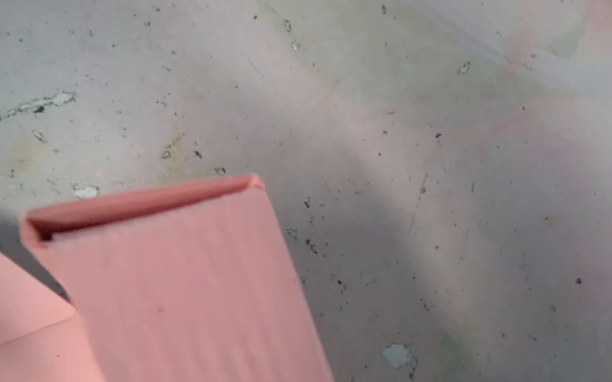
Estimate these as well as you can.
### distance from camera to point <545, 223>? I need it in cm.
21.2 centimeters

### When you look at this picture and think about how far things are from the camera, which would you say is nearer, point <401, 41> or point <337, 294>?
Point <337, 294>

### Along the viewing direction, how far away is point <549, 113>? I need it in cm.
22.6 centimeters

### camera to point <476, 174> distance pls
I need it in cm.
21.0 centimeters

